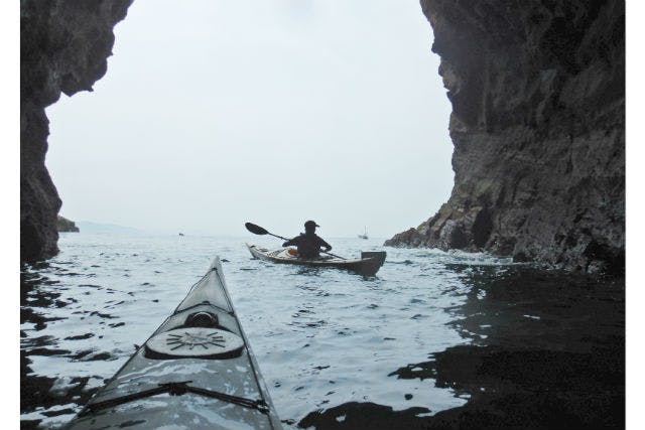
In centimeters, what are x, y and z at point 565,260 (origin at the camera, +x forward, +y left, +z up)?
(1284, -753, -140)

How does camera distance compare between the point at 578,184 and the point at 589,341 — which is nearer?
the point at 589,341

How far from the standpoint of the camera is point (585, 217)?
40.9ft

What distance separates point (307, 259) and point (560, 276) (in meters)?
6.98

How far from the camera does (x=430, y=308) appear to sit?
22.3 ft

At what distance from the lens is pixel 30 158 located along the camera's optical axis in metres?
14.0

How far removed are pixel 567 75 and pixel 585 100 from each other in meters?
2.08

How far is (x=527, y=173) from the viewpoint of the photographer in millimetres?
19875

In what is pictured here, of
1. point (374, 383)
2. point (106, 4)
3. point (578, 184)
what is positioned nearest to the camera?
point (374, 383)

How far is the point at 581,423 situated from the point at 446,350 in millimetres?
1678

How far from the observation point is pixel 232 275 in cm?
1160

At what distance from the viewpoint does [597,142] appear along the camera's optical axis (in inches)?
516

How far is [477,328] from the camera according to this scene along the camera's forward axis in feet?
17.5

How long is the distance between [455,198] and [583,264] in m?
15.6

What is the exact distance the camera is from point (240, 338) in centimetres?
340

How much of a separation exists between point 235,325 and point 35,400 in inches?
63.9

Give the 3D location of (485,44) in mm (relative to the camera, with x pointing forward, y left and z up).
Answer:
(22125, -8675, 9078)

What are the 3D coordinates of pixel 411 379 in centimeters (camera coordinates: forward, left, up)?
(365, -78, -144)

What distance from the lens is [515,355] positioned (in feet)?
13.9

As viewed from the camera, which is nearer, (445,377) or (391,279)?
(445,377)

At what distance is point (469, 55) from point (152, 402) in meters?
26.3

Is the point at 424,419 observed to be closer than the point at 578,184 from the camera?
Yes

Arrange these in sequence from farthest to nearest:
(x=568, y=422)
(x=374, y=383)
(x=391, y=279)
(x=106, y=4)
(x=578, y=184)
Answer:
(x=106, y=4) > (x=578, y=184) > (x=391, y=279) > (x=374, y=383) > (x=568, y=422)
